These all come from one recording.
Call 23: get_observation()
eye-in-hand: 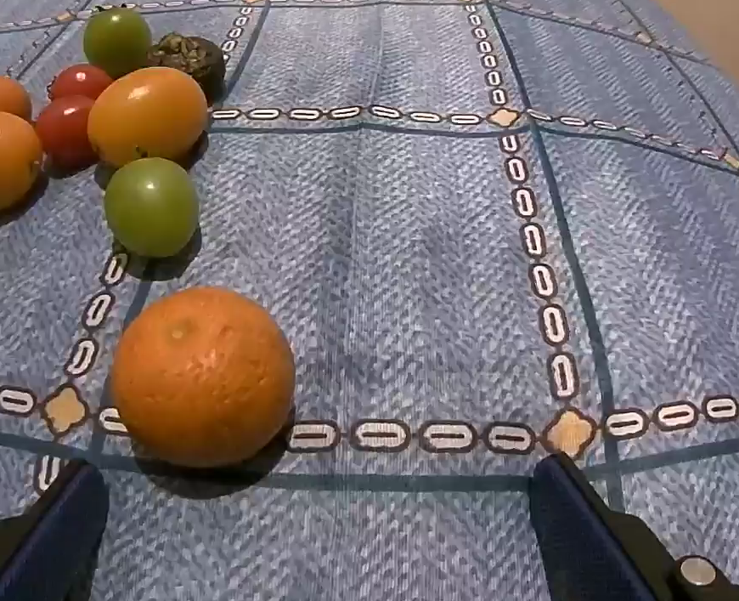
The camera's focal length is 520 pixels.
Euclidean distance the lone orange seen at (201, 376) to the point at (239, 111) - 5 in
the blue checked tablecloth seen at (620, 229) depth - 6 in
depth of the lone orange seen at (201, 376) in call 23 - 4 in
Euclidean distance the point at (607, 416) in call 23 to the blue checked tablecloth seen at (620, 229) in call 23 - 3 in
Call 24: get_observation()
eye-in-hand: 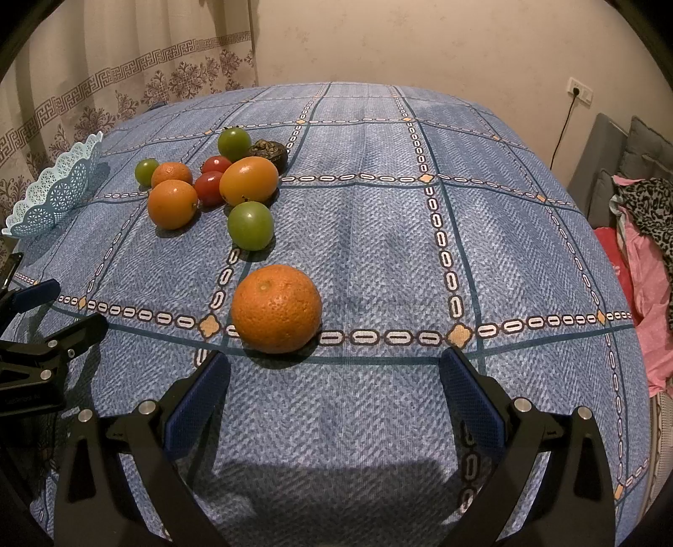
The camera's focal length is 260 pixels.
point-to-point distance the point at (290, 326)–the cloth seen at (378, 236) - 3 in
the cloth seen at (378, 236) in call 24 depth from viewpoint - 6 in
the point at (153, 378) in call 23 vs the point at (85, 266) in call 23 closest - The point at (153, 378) in call 23
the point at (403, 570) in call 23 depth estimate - 4 in
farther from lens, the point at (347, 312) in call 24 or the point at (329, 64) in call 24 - The point at (329, 64) in call 24
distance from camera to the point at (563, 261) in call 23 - 6 in
